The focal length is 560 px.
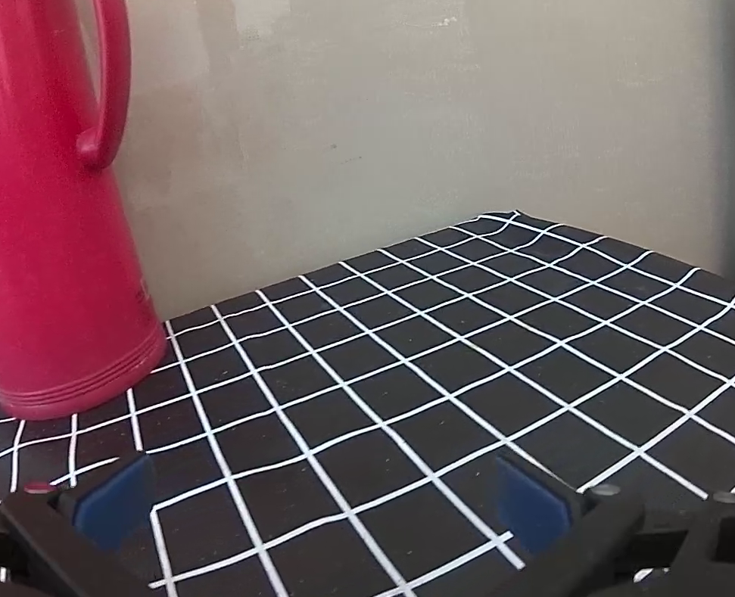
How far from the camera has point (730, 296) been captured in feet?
1.061

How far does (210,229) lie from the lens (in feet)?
1.502

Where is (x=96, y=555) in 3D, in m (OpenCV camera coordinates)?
(-0.037, 0.035, 0.065)

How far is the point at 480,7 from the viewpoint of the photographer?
0.515m

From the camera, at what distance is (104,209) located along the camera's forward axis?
0.322 metres

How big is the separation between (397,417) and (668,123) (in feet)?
2.164

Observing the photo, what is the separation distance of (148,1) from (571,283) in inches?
15.36

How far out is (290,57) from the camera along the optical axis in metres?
0.448

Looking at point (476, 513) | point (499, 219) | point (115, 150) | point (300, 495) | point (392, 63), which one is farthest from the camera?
point (499, 219)

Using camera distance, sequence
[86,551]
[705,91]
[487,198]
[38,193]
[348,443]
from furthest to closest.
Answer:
[705,91] → [487,198] → [38,193] → [348,443] → [86,551]

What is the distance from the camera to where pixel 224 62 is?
1.393ft

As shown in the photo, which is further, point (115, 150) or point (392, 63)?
point (392, 63)

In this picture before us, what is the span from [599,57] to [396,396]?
21.07 inches

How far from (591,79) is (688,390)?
482 millimetres

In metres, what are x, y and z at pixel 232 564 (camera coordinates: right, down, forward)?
(-0.051, 0.103, 0.196)

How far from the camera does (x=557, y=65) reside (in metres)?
0.575

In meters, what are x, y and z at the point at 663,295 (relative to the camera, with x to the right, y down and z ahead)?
(0.200, -0.004, 0.343)

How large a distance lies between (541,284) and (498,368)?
117 mm

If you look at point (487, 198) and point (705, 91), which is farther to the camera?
point (705, 91)

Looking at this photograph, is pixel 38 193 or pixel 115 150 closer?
pixel 38 193

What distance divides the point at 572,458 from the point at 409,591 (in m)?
0.094

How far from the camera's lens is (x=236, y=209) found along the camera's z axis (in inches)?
18.26

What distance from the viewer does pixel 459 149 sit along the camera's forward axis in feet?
1.790
